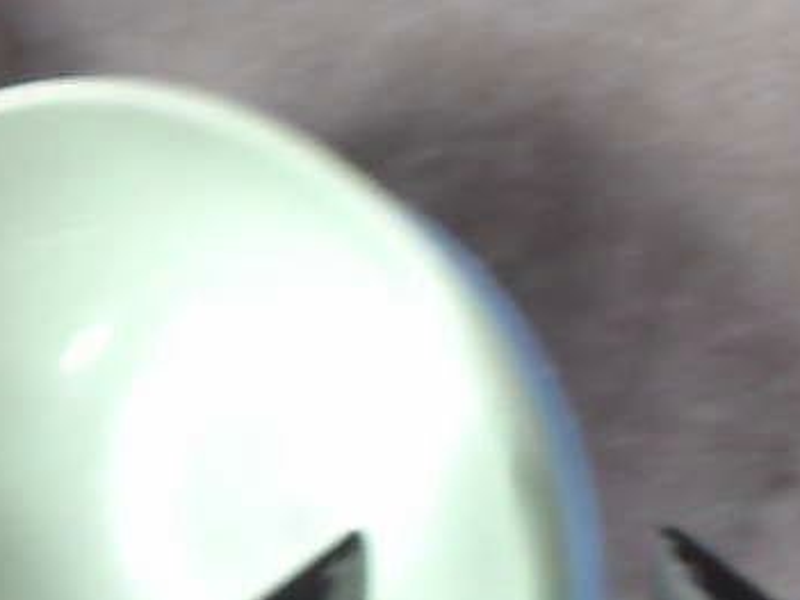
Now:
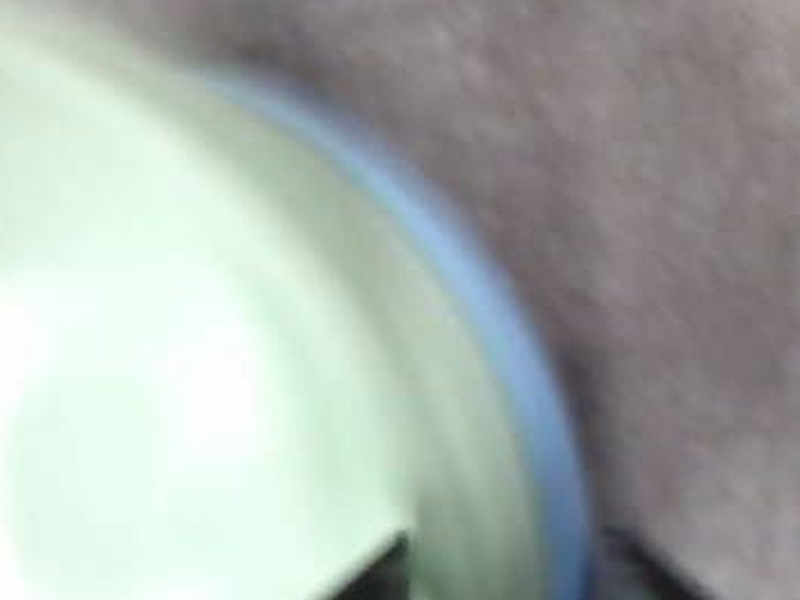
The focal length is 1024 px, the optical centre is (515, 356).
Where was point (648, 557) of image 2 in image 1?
on the gripper
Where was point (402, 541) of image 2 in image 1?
on the gripper
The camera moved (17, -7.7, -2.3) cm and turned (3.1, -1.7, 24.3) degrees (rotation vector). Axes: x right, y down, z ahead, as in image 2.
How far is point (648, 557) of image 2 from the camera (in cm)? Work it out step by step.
In image 1: it moves with the camera, so can't triangulate
Estimated depth ≈ 11.9 cm
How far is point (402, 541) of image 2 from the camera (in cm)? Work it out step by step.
In image 1: it moves with the camera, so can't triangulate
Estimated depth ≈ 12.5 cm
